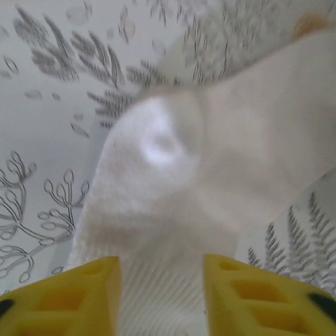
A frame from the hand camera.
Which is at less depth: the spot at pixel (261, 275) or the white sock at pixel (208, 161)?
spot at pixel (261, 275)
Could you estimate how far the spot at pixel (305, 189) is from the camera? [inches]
6.9
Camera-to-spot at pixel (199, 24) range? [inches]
5.6
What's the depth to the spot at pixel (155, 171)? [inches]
5.1
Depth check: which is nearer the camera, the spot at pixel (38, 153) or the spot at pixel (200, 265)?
spot at pixel (38, 153)
